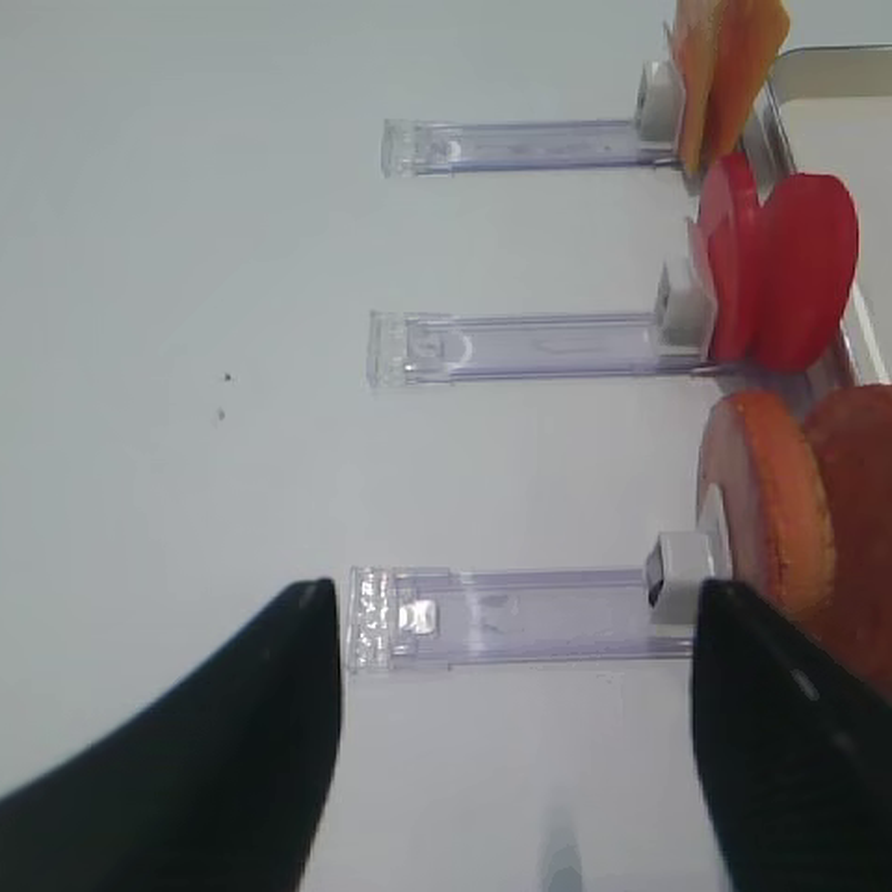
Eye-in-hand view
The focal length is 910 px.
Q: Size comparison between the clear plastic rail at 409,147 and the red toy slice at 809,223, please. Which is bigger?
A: the clear plastic rail
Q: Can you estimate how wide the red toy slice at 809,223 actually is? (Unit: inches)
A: 1.3 inches
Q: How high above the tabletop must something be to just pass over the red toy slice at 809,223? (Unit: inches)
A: 3.2 inches
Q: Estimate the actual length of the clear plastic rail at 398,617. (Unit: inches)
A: 4.3 inches
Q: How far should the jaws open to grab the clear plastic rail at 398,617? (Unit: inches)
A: 1.3 inches
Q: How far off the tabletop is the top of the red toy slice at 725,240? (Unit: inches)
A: 2.9 inches
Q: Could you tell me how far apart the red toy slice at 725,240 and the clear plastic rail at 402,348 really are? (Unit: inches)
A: 5.7 inches
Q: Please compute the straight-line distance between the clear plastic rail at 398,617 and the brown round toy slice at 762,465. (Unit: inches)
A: 5.8 inches
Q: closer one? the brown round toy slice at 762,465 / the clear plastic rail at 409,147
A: the brown round toy slice
